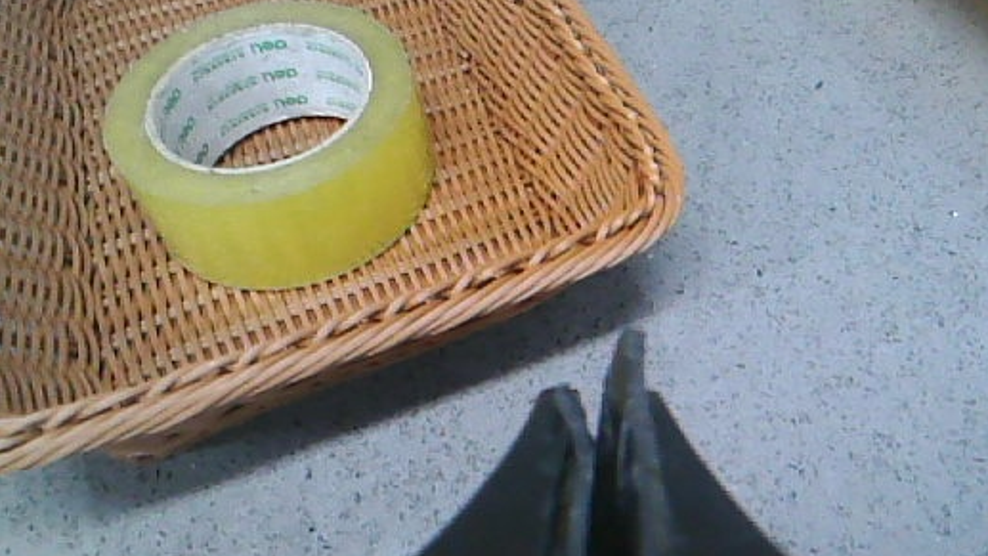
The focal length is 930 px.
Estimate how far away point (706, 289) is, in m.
0.364
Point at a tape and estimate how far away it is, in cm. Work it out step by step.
Location: (295, 220)
Endpoints: (133, 192), (418, 97)
Apparent size = sqrt((418 - 133)^2 + (192 - 97)^2) = 300 px
Actual size ≈ 10.1 cm
Depth = focal length * actual size / apparent size = 930 * 10.1 / 300 = 31.3 cm
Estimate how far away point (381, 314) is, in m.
0.282
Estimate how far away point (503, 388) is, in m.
0.338
